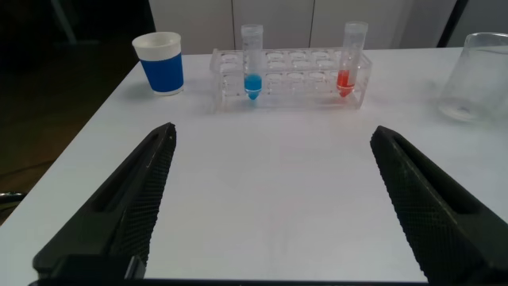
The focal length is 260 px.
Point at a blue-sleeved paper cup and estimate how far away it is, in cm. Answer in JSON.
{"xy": [157, 48], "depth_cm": 39.7}
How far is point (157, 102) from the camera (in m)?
0.45
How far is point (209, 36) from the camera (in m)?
1.27
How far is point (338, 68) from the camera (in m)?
0.39
